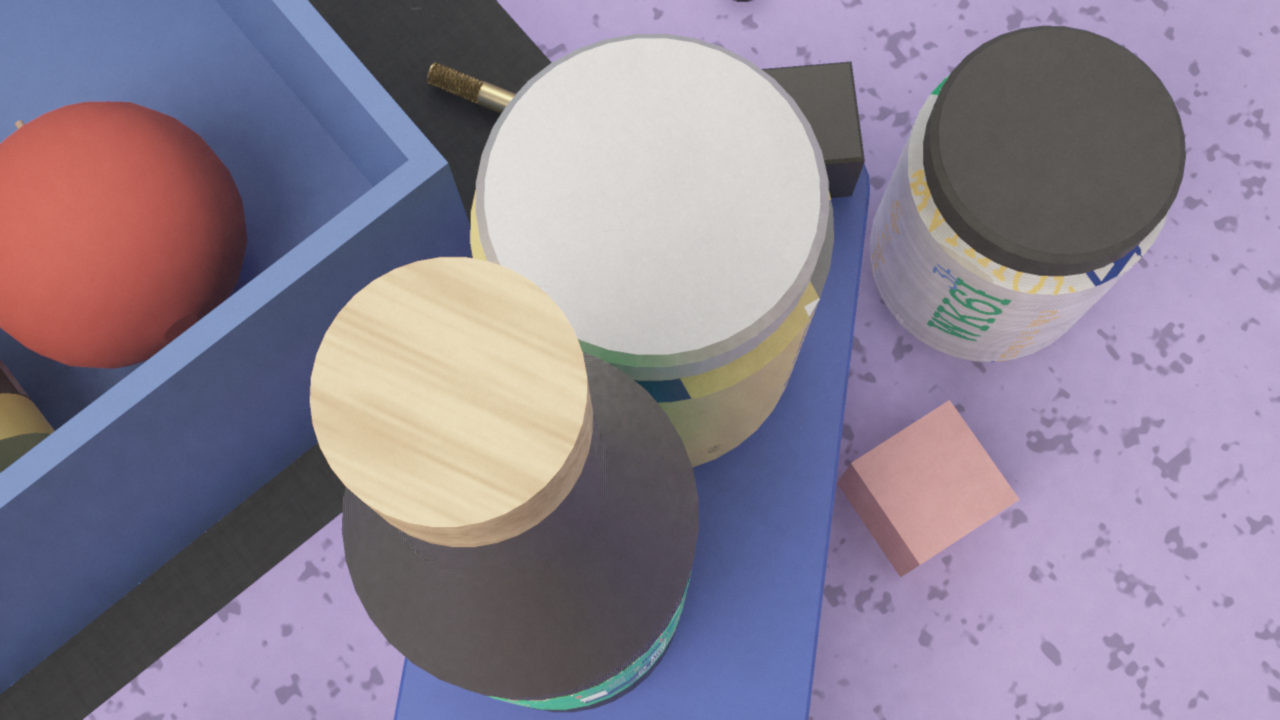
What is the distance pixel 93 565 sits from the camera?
0.426 metres

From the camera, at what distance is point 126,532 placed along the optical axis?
0.423 metres

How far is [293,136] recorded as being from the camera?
1.639ft

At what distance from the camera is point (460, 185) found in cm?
49.8

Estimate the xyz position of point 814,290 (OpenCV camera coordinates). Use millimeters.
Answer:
(36, -14, 313)

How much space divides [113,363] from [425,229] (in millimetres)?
114

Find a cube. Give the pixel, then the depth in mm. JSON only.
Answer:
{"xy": [925, 488], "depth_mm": 438}

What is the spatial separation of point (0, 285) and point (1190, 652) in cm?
36.4

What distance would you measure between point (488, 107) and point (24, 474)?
0.670 feet

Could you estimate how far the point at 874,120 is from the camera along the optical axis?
0.503 meters

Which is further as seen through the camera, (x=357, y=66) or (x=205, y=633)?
(x=205, y=633)

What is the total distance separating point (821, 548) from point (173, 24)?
286 mm

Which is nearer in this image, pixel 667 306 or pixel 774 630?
pixel 667 306

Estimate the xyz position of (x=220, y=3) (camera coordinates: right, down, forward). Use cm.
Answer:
(-14.0, -11.9, 50.4)

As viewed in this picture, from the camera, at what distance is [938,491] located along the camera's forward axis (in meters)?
0.437

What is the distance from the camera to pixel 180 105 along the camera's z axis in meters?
0.503

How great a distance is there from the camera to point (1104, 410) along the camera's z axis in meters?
0.479

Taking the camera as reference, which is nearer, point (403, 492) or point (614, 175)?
point (403, 492)
